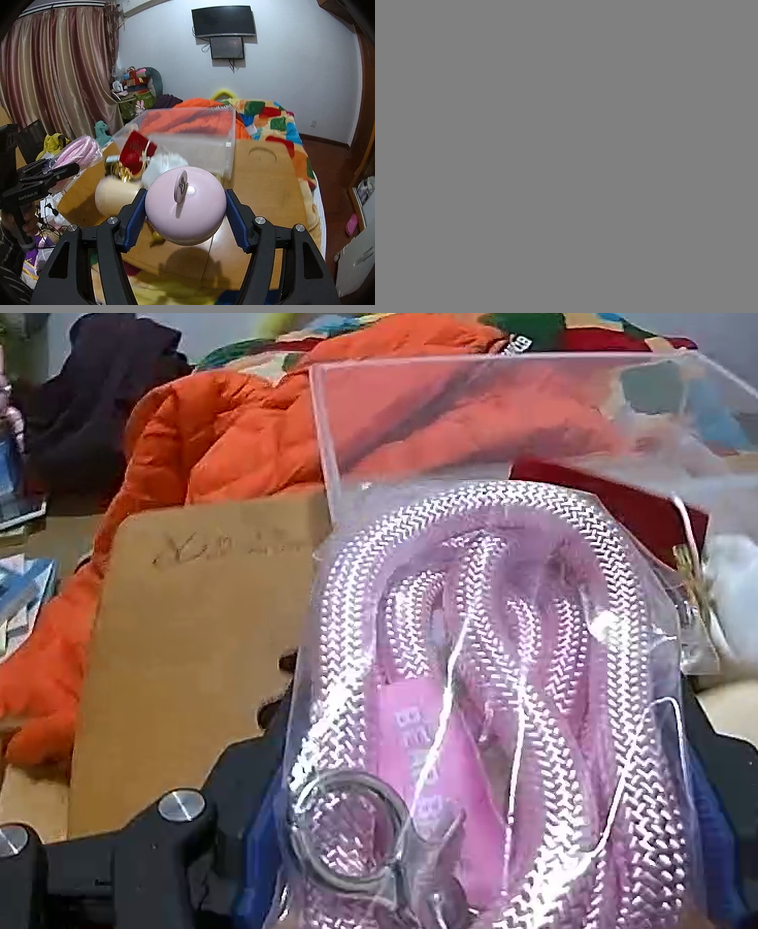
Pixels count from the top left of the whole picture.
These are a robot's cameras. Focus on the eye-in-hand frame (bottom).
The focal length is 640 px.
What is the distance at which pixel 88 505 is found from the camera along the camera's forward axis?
3.179ft

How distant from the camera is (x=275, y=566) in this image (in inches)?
12.55

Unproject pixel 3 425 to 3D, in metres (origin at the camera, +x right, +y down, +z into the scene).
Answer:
(-0.681, -0.306, 0.943)

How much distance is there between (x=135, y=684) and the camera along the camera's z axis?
0.263m

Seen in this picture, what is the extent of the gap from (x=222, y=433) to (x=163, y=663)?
31.1cm

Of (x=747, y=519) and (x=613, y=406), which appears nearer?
(x=747, y=519)

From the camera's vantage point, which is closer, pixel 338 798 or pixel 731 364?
pixel 338 798

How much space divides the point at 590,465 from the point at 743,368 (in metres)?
2.108

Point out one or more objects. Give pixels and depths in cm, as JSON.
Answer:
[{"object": "orange quilt", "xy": [225, 443], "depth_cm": 45.9}]

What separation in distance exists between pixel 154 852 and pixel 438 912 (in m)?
0.041

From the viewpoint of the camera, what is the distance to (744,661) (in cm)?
19.3

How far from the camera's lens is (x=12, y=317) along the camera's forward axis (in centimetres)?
141.4

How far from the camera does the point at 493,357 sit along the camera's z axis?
0.339 m

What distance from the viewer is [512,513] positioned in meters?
0.131

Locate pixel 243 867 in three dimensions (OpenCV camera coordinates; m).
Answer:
(-0.019, 0.034, 0.080)

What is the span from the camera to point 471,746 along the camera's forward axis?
0.105 metres

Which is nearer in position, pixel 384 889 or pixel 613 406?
pixel 384 889

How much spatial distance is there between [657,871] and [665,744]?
22mm
